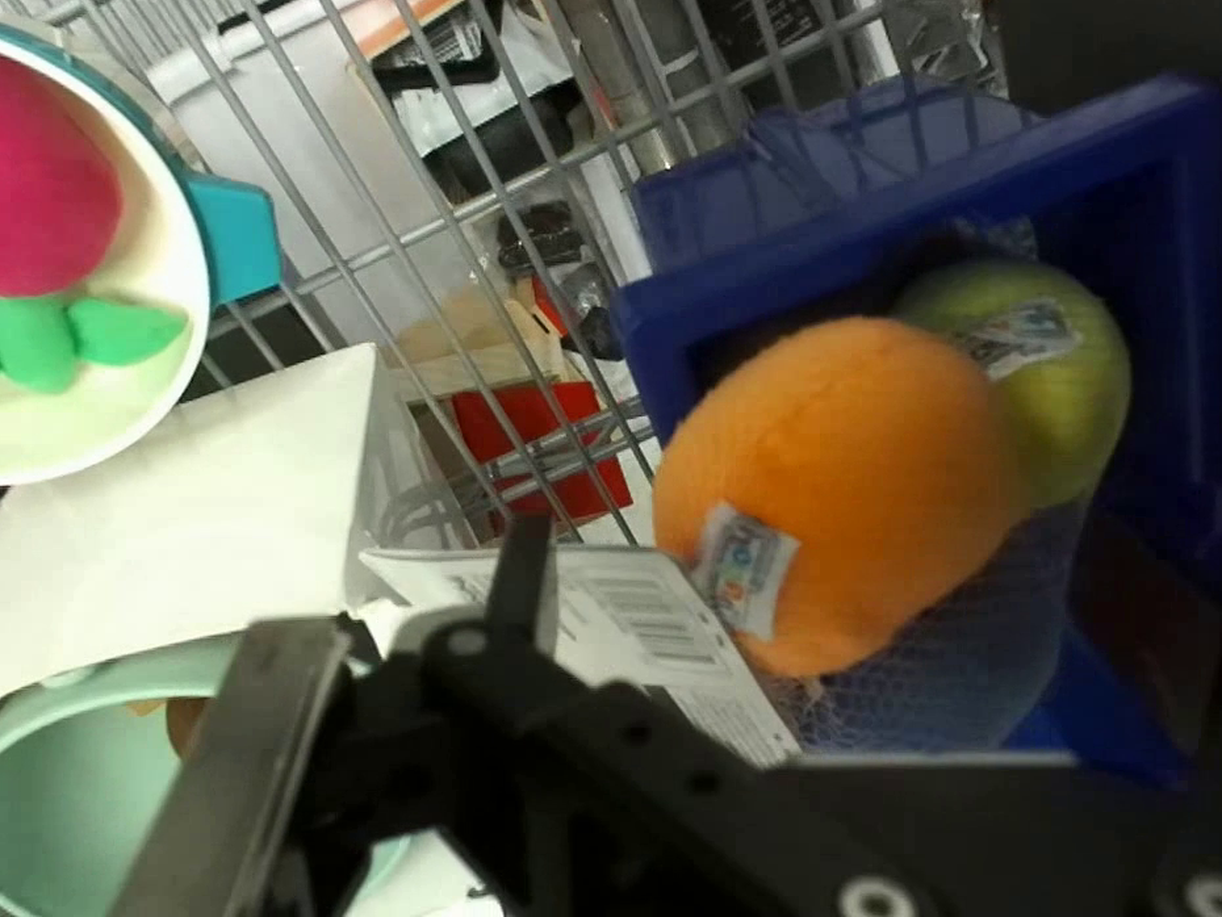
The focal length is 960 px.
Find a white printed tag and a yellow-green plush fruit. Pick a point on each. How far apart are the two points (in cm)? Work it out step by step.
White printed tag: at (748, 568), depth ~ 17.3 cm
Yellow-green plush fruit: at (1059, 390), depth ~ 18.6 cm
Offset across the image ~ 6.9 cm
Depth offset = 18.6 - 17.3 = 1.3 cm
Straight-line distance = sqrt(offset across the image**2 + depth offset**2) = sqrt(6.9**2 + 1.3**2) = 7.0 cm
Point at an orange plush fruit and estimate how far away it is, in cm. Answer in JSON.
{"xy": [848, 482], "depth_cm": 16.7}
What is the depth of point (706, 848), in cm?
7.5
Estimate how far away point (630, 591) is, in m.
0.184
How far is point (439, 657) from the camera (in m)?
0.109
